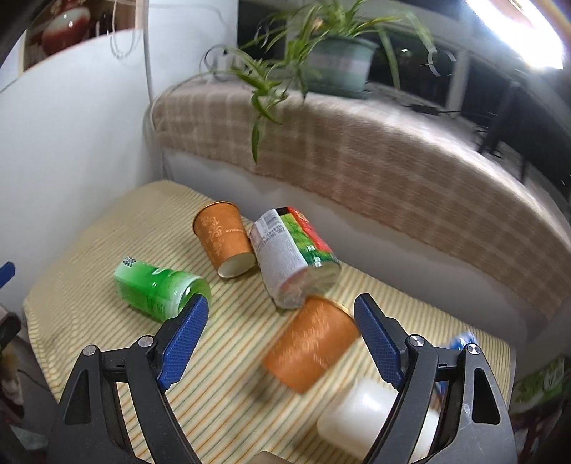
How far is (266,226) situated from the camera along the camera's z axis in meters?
0.250

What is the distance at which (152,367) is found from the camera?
59 millimetres

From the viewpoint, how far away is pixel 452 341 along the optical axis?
0.165m

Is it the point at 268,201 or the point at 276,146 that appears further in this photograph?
the point at 268,201

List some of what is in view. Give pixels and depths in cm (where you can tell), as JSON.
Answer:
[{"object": "labelled can", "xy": [293, 258], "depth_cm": 20.9}, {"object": "green bottle", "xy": [161, 287], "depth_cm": 19.5}, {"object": "white cup", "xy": [371, 418]}]

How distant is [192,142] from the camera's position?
39.5 cm

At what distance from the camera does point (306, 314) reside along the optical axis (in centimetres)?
19.4

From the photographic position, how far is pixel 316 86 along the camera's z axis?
0.299 m

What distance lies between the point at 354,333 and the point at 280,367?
7.3 centimetres

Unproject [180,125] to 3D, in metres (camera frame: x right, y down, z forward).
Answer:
(-0.209, -0.232, 0.379)

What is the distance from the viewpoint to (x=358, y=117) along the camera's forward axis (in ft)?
0.715

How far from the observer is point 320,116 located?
239mm

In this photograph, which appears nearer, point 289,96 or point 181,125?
point 289,96

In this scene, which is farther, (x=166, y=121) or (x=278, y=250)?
(x=166, y=121)

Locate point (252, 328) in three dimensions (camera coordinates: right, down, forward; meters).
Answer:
(-0.032, 0.105, 0.236)

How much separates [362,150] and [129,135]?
500 millimetres

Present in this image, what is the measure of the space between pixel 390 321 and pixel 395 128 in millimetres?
215

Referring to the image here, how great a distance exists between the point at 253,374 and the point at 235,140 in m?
0.339
